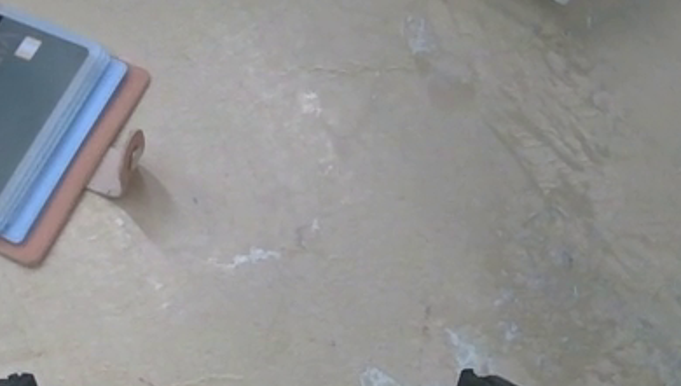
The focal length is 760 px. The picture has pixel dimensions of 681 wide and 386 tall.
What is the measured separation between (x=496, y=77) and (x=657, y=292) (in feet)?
0.384

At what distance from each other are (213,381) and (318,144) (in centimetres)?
11.4

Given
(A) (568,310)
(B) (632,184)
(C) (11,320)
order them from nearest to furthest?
(C) (11,320) → (A) (568,310) → (B) (632,184)

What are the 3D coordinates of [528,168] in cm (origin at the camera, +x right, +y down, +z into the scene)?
(8.1, -1.0, 34.5)

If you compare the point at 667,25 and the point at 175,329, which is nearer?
the point at 175,329

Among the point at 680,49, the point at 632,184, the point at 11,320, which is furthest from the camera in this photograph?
the point at 680,49

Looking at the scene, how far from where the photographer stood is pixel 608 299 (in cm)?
32.5

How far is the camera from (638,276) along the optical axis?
1.083 feet

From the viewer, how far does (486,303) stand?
319 mm

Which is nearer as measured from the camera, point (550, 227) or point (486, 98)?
point (550, 227)

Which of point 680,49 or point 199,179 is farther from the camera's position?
point 680,49

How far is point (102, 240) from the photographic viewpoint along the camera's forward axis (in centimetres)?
31.4

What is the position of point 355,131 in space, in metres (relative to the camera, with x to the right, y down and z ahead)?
(0.006, -0.027, 0.345)

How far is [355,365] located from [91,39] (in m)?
0.195

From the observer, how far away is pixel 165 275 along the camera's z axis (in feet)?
1.019

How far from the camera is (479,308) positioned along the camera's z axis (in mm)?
318

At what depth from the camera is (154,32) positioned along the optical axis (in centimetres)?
35.6

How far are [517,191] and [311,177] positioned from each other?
9.0cm

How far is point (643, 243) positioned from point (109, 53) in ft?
0.829

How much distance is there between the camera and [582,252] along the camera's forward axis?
13.09 inches

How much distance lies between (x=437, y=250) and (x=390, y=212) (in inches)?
1.01

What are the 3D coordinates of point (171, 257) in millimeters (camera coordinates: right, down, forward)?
(-72, 27, 314)

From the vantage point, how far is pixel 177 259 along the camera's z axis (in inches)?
12.36
